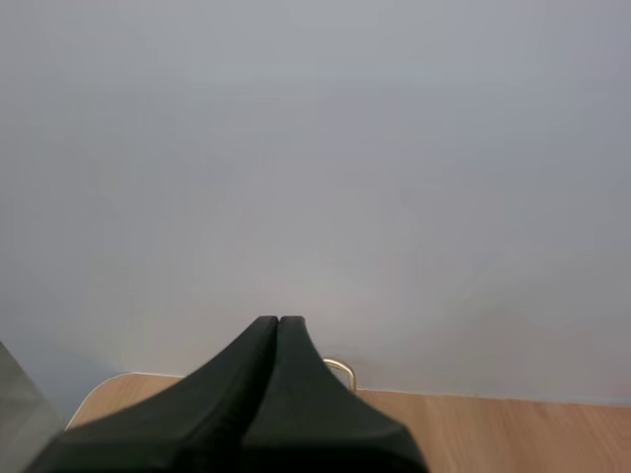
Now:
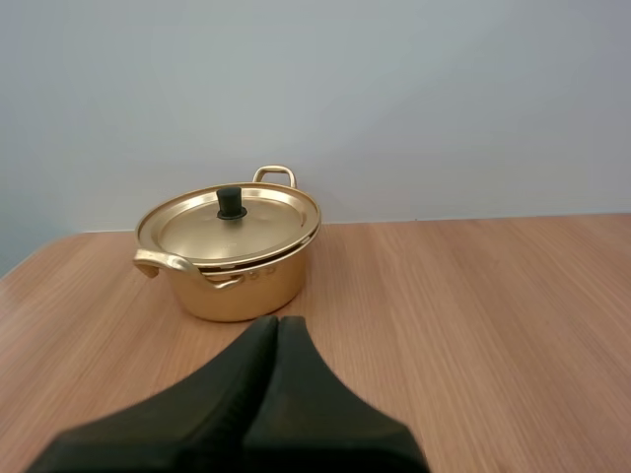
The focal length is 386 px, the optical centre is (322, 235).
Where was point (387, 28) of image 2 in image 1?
[473, 245]
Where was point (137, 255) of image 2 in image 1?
out of view
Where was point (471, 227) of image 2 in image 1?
[535, 414]
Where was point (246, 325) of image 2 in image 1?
out of view
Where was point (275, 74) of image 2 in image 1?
[341, 275]
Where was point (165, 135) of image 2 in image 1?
[219, 312]
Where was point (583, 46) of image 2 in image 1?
out of view
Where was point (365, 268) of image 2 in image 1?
out of view
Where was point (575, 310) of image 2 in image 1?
out of view
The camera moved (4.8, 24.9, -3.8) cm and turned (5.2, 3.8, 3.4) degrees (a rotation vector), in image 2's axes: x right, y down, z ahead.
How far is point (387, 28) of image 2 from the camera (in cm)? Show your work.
Same point in image 1: (473, 245)
Lens distortion: small
Corrected for the turn = (473, 245) rotated by (-5.2, -3.8, -3.4) degrees = (446, 271)
Disparity in y = 271 − 28 = 243 px
Pixels from centre = 271 − 235 = 36 px
Depth = (focal length × move down − pixels from centre × move ahead) / disparity = (386 × 24.9 − 36 × (-3.8)) / 243 = (9611.4 − (-136.8)) / 243 = 9748.2 / 243 = 40.1 cm
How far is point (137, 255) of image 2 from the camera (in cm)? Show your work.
Same point in image 1: out of view, so can't triangulate
Depth ≈ 27.8 cm
